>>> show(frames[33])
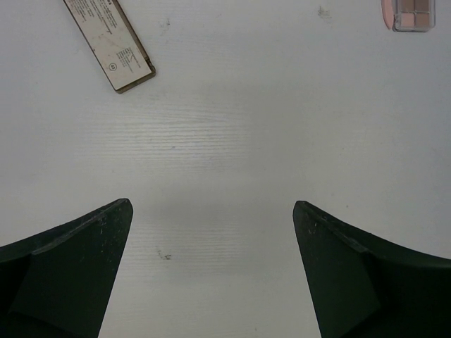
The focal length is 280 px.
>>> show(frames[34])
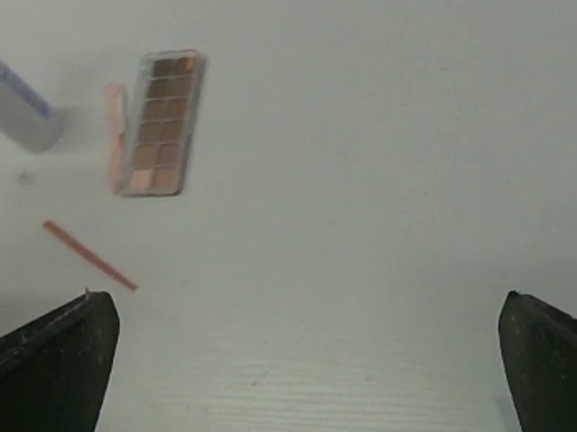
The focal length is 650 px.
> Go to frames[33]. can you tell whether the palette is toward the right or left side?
Right.
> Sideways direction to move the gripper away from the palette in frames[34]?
Right.
